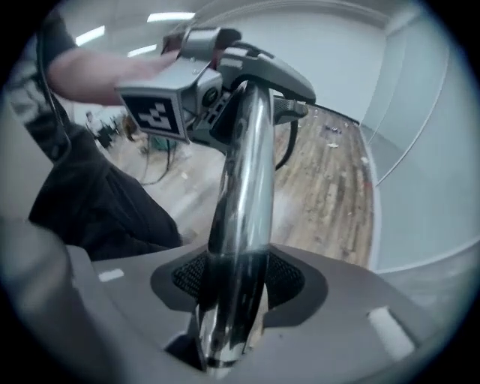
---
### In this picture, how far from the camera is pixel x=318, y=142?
~4.8 ft

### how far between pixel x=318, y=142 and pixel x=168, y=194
~7.0 ft

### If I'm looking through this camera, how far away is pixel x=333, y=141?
~5.0 ft

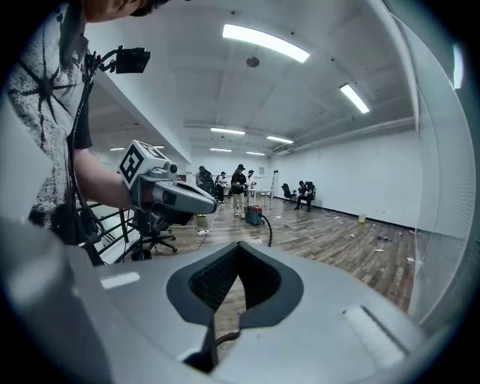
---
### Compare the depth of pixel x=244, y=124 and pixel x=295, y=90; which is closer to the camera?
Pixel x=295, y=90

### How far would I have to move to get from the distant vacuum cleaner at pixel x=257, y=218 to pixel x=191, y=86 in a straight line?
~13.3 ft

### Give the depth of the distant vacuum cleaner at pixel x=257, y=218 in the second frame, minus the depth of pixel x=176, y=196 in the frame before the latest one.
5.2 ft

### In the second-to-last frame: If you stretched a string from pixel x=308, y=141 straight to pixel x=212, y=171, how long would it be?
~4.7 ft

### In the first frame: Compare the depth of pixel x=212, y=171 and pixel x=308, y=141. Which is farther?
Pixel x=308, y=141

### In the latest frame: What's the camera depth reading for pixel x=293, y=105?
~10.2 ft

